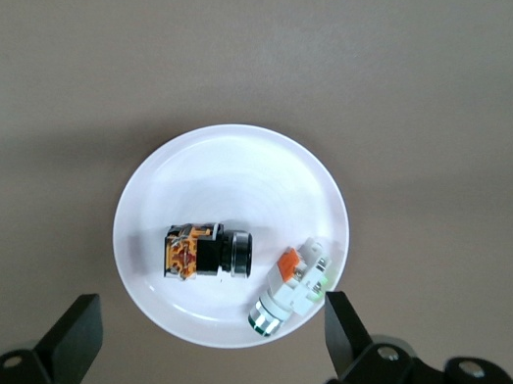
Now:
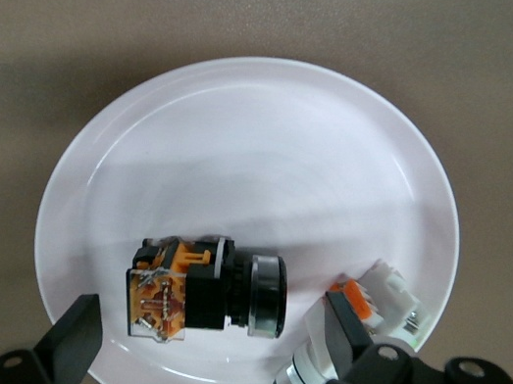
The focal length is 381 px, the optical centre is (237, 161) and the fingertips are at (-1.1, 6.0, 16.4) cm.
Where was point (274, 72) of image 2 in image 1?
[244, 131]
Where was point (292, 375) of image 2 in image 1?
[259, 307]
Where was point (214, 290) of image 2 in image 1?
[212, 247]
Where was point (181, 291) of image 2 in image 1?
[194, 248]
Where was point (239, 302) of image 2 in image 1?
[226, 254]
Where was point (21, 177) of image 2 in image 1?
[103, 192]
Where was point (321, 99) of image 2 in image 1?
[270, 145]
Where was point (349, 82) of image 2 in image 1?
[284, 137]
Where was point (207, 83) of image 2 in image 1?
[208, 137]
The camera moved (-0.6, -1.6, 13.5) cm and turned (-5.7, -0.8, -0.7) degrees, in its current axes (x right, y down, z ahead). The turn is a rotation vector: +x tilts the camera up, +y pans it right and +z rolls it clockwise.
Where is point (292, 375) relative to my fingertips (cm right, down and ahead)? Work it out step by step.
Match in image 1: (259, 307)
Lens distortion: small
Without the rotation = (259, 307) rotated by (5.7, 0.8, 0.7) degrees = (262, 265)
Shift in y = 265 - 375 = -110 px
Pixels from centre = 265 - 161 = 104 px
Depth = (focal length * move down - pixels from centre * move ahead) / shift = (381 * (-1.6) - 104 * 13.5) / (-110) = (-609.6 - 1404) / (-110) = -2013.6 / (-110) = 18.3 cm
Right of the camera = (x - centre x) * depth / focal length = (292 - 237) * 18.3 / 381 = 2.6 cm
Down from the camera = (y - centre y) * depth / focal length = (375 - 161) * 18.3 / 381 = 10.3 cm
Offset = (right, down, depth) - fingertips = (2.6, 10.3, 18.3) - (-1.1, 6.0, 16.4) = (3.7, 4.3, 1.9) cm
Between the fingers? no
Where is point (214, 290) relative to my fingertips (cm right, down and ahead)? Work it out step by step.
Match in image 1: (212, 247)
Lens distortion: small
Without the rotation = (212, 247) rotated by (5.7, 0.8, 0.7) degrees = (217, 208)
Shift in y = 208 - 290 = -82 px
Pixels from centre = 208 - 161 = 47 px
Depth = (focal length * move down - pixels from centre * move ahead) / shift = (381 * (-1.6) - 47 * 13.5) / (-82) = (-609.6 - 634.5) / (-82) = -1244.1 / (-82) = 15.2 cm
Right of the camera = (x - centre x) * depth / focal length = (214 - 237) * 15.2 / 381 = -0.9 cm
Down from the camera = (y - centre y) * depth / focal length = (290 - 161) * 15.2 / 381 = 5.1 cm
Offset = (right, down, depth) - fingertips = (-0.9, 5.1, 15.2) - (-1.1, 6.0, 16.4) = (0.2, -0.9, -1.2) cm
Between the fingers? yes
